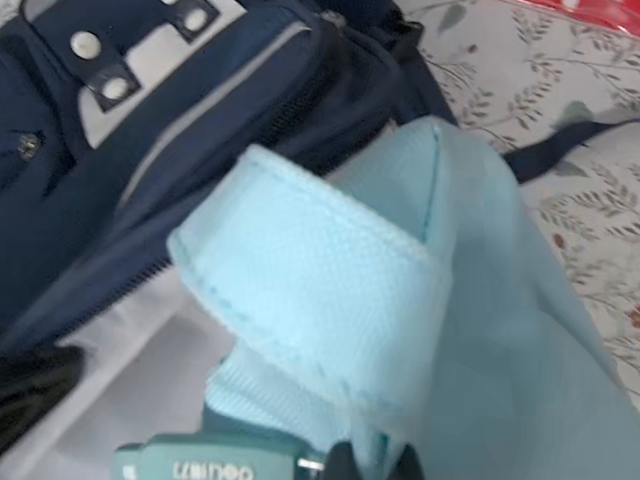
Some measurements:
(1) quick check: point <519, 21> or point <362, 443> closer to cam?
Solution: Point <362, 443>, by the look of it.
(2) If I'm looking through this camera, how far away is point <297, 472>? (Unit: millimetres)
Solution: I'd say 106 mm.
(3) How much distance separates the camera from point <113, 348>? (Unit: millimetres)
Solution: Approximately 173 mm.
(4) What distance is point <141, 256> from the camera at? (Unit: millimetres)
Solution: It's 156 mm away.
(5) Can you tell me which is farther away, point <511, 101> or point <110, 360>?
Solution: It's point <511, 101>.
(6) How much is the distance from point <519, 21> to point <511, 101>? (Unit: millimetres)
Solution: Best guess: 68 mm.
